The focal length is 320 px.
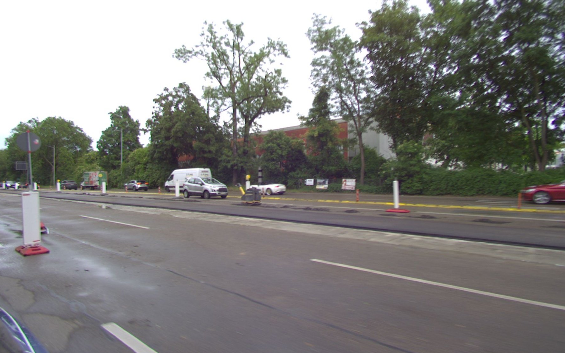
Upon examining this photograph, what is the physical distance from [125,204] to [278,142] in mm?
14668

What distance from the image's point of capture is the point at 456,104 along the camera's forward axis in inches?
770

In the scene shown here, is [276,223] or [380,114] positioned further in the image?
[380,114]

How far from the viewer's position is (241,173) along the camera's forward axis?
3581 cm

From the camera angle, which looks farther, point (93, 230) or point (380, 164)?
point (380, 164)

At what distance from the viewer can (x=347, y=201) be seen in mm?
19571

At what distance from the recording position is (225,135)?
37365 mm

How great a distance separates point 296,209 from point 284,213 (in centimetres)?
150

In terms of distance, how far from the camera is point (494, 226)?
8.93 metres

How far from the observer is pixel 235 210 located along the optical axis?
14.7 meters

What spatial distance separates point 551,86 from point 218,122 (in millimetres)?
29085

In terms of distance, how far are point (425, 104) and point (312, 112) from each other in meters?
9.40

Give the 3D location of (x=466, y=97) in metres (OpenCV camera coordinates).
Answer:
(10.85, -4.53, 19.04)

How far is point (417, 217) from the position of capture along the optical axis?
35.5 feet

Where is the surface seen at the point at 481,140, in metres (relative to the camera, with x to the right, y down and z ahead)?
(13.09, -2.33, 21.29)

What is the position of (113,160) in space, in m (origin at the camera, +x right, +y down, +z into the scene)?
(-29.37, -2.65, 53.85)

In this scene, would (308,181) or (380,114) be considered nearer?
(380,114)

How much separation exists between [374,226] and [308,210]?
15.6ft

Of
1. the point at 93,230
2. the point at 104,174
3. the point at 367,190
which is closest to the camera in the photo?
the point at 93,230

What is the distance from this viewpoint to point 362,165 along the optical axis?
27.1 meters

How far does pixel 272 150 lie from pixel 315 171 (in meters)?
4.68

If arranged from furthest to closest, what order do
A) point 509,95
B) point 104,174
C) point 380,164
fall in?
point 104,174 → point 380,164 → point 509,95

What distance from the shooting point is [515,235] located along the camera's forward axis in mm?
7757
